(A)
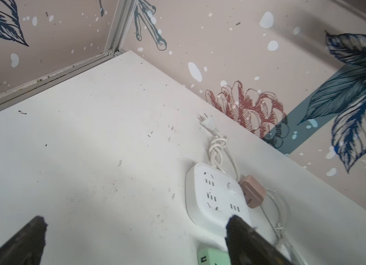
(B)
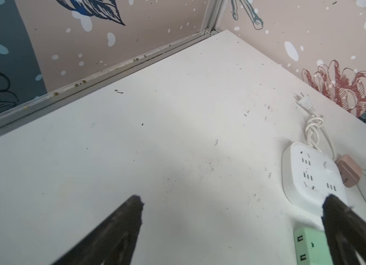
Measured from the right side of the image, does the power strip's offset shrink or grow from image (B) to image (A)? Grow
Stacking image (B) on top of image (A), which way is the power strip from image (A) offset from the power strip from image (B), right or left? Left
